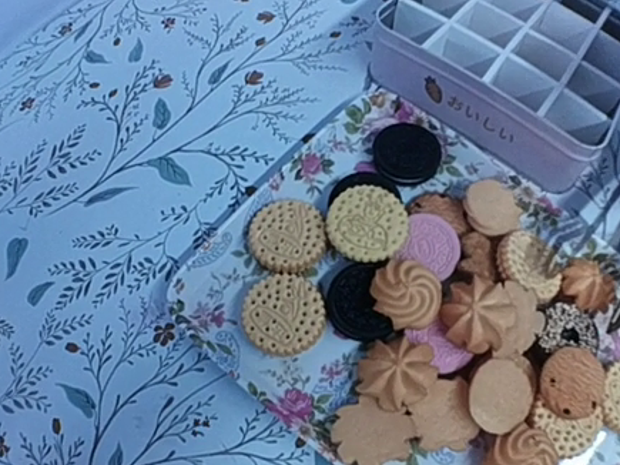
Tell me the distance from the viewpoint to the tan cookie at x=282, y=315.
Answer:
The camera is 266 mm from the tan cookie at x=282, y=315.
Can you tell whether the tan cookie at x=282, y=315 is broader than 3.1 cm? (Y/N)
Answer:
Y
